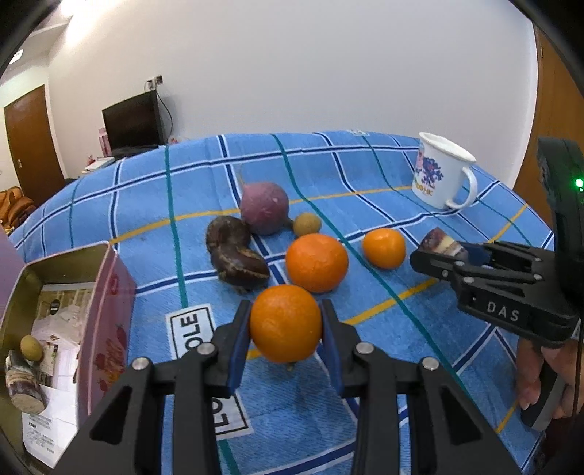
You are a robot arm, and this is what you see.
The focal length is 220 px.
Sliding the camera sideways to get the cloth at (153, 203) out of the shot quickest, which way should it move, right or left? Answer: Right
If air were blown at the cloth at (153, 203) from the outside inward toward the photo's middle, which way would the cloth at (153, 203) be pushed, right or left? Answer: Right
